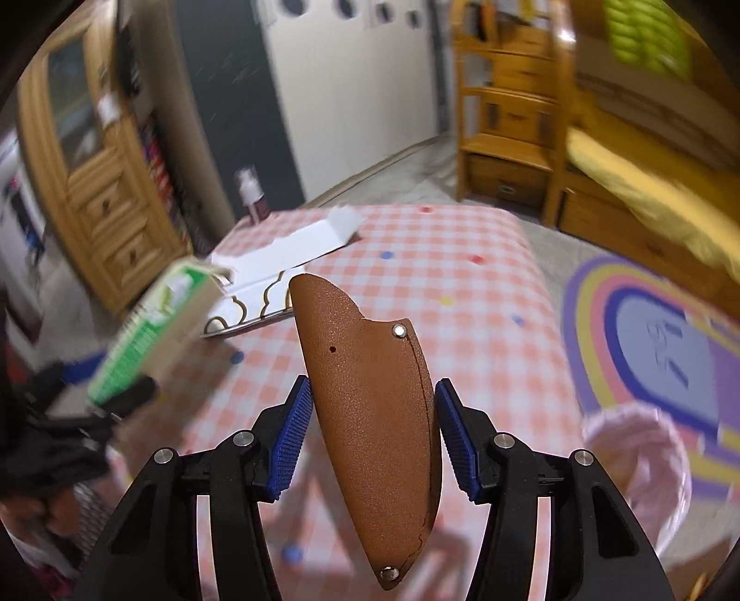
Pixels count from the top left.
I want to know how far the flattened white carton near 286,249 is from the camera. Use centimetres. around 35.1 cm
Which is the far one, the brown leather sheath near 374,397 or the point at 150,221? the point at 150,221
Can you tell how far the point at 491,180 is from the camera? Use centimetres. around 118.7 cm
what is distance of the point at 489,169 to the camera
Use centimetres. around 114.0 cm
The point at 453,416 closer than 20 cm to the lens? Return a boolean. true
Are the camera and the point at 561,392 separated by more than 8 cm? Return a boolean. true
